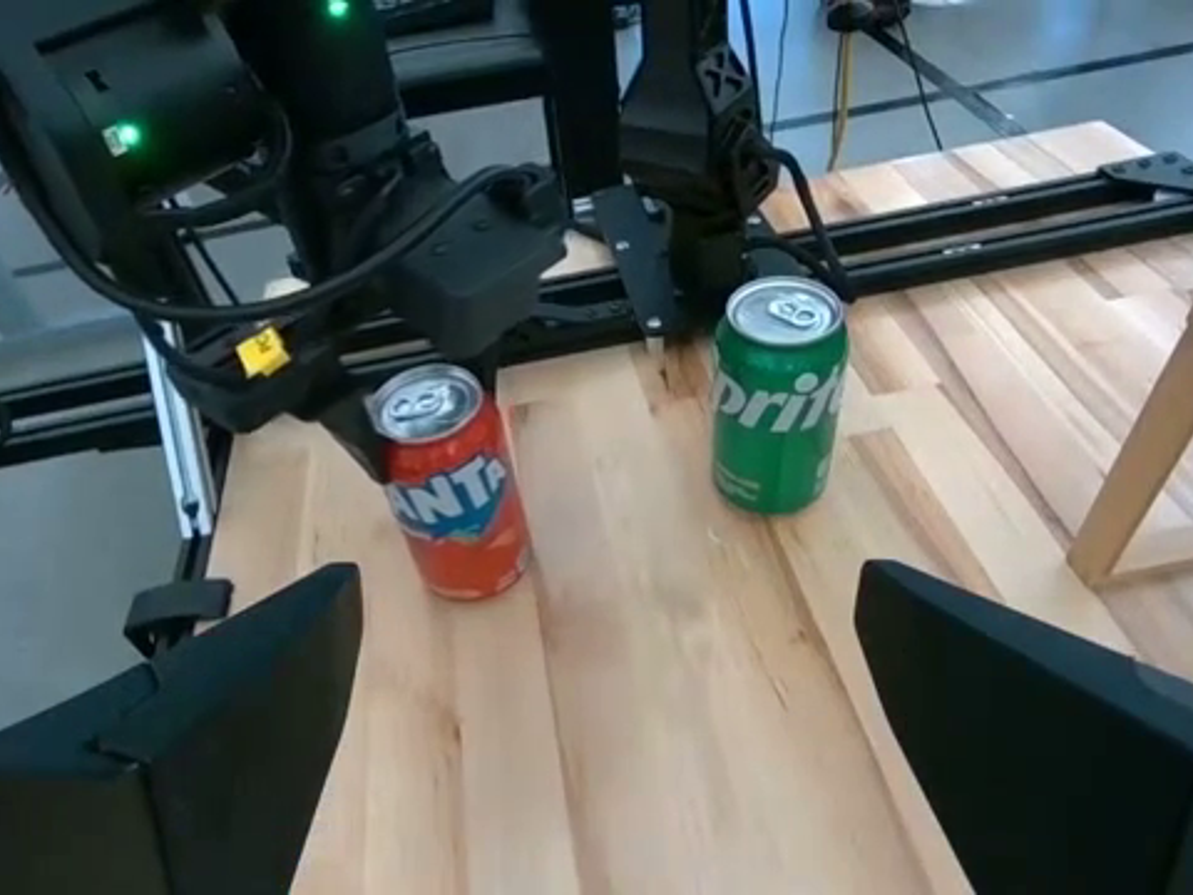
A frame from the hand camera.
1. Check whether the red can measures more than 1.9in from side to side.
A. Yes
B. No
A
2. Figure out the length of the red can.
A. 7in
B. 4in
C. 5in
C
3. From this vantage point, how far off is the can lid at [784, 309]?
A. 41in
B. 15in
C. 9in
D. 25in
B
